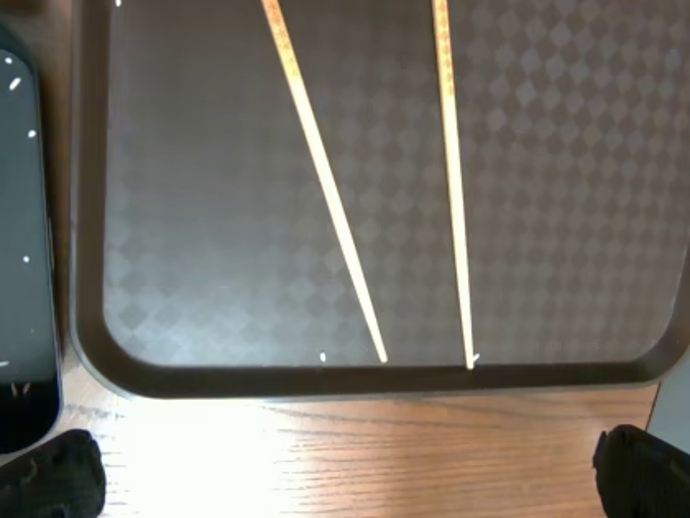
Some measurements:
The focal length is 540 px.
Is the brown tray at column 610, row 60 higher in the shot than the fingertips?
yes

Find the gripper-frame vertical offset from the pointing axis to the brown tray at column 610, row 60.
4.3 cm up

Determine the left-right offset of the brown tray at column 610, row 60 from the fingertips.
16.4 cm right

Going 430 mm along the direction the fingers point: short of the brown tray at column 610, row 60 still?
no

